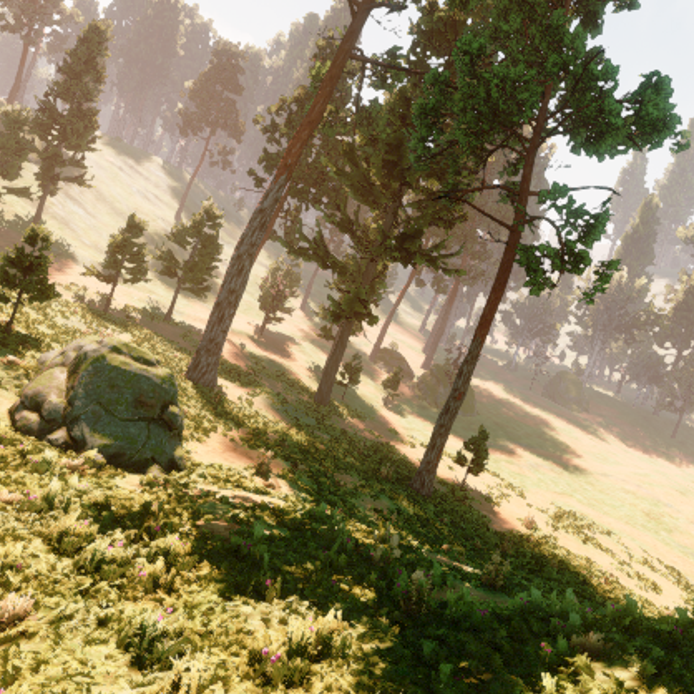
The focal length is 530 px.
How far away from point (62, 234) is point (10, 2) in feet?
110

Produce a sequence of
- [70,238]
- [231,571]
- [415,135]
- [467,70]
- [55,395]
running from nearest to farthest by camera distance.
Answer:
[231,571] → [55,395] → [467,70] → [415,135] → [70,238]

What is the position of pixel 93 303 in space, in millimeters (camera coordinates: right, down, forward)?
(-15723, -2986, 34578)

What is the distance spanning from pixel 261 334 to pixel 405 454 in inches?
803

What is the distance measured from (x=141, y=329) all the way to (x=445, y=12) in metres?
26.2

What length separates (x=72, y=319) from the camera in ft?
81.8

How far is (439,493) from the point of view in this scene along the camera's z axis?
26.4 meters

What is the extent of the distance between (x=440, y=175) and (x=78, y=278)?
25.5 metres

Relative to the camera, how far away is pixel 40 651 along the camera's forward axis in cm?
554

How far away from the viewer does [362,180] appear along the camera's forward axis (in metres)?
33.0

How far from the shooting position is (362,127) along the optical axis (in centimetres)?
2900

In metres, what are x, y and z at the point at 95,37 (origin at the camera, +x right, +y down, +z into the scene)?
(-18.60, -23.13, 38.47)

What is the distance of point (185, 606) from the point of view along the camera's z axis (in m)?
7.02

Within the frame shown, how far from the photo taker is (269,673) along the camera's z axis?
5703 millimetres

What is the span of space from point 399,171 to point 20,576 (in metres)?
27.8

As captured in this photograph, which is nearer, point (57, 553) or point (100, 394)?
point (57, 553)

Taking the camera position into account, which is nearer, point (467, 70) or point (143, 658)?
point (143, 658)

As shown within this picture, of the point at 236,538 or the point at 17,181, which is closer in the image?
the point at 236,538

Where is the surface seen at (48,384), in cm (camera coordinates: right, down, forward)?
(-706, 79, 1352)

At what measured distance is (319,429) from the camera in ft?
94.5

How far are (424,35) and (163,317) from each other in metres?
26.1

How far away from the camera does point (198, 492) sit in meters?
13.2

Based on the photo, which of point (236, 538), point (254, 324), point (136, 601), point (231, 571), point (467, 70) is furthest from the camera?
point (254, 324)
